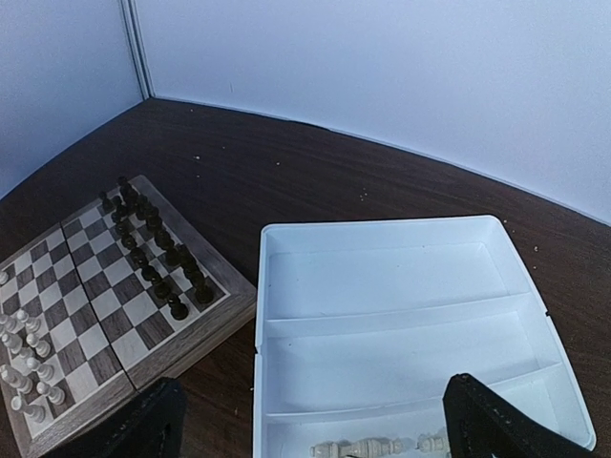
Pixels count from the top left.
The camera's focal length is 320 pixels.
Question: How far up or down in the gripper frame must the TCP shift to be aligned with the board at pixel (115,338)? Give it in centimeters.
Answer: Down: 10.6 cm.

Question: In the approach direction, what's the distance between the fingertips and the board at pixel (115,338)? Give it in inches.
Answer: Approximately 4.8 in.

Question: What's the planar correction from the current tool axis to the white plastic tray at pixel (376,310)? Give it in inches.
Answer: Right: 2.4 in, down: 4.2 in.

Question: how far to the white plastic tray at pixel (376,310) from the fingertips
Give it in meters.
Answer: Approximately 0.218 m.

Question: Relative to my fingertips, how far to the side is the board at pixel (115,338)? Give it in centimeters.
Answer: Left: 17.9 cm.

